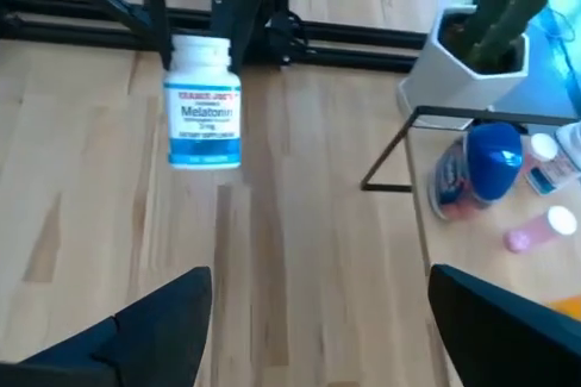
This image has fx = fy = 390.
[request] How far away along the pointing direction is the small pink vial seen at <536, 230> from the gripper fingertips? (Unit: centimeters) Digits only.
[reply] 22.4
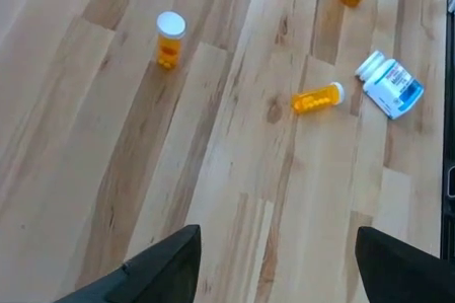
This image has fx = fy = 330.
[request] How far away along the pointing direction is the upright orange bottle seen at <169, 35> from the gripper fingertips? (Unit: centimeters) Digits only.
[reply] 24.8
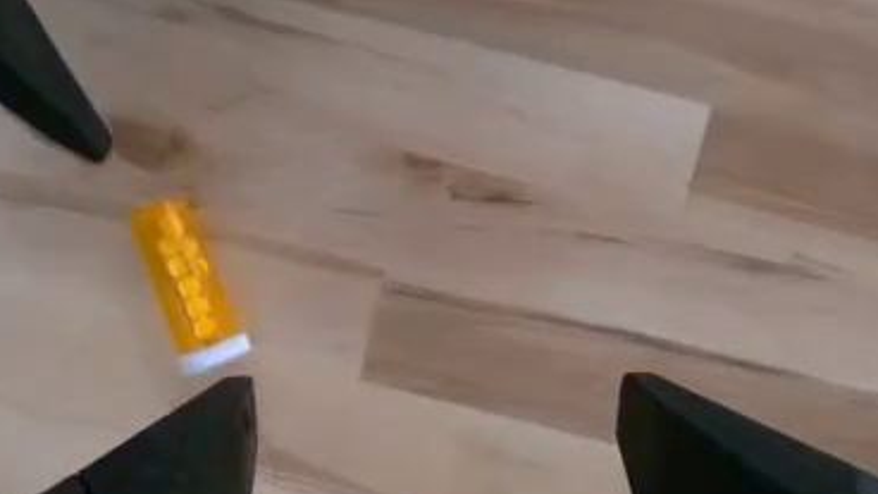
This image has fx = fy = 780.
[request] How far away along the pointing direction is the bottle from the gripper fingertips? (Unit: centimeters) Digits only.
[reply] 16.7
